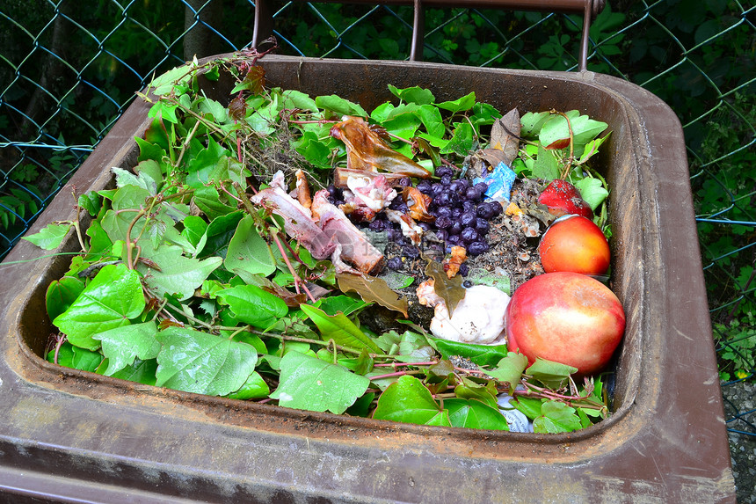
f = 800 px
The red apple seen at (565, 321) and the pile of grapes seen at (446, 215) differ in depth, and the closer of them is the red apple.
Looking through the camera, the green leaf seen at (203, 362) is about 50cm away.
The depth of the withered leaf seen at (373, 291) is 57cm.
The distance between the camera and pixel (432, 91) comes out to 75cm.
The estimated depth of pixel (505, 105) from the camera is 75cm.
The distance between the lens and pixel (526, 249) is 64cm.
